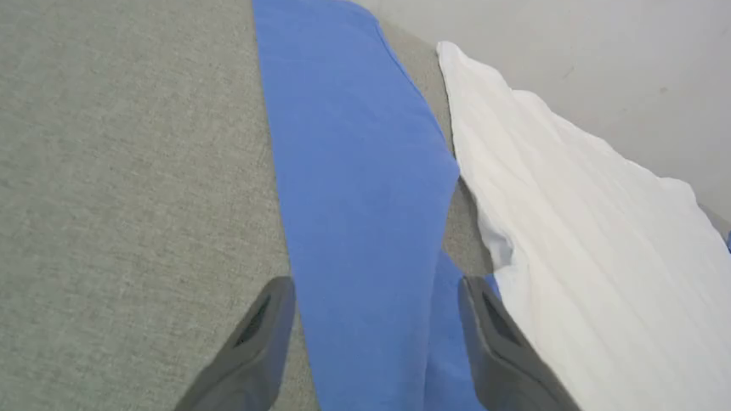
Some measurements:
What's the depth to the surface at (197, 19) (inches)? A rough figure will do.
~11 inches
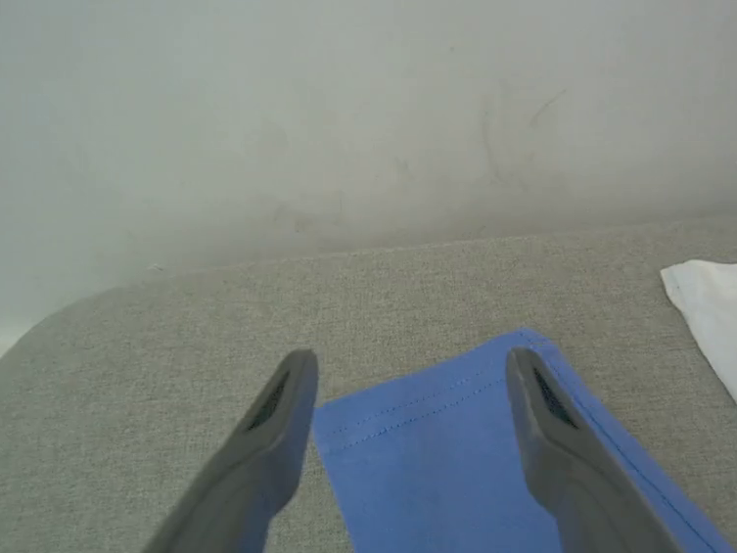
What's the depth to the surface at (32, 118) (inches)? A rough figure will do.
~12 inches
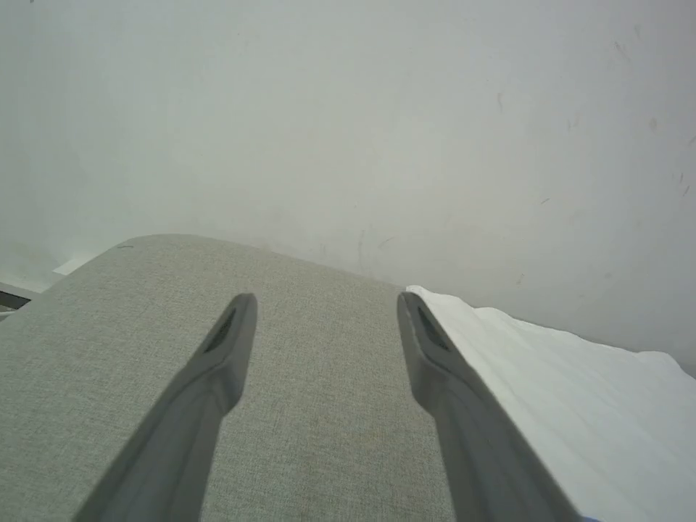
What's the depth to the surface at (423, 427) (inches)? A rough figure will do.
~10 inches
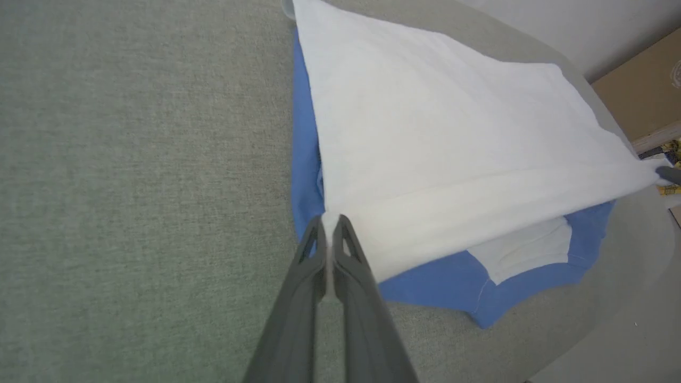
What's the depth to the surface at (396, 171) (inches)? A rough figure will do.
~6 inches
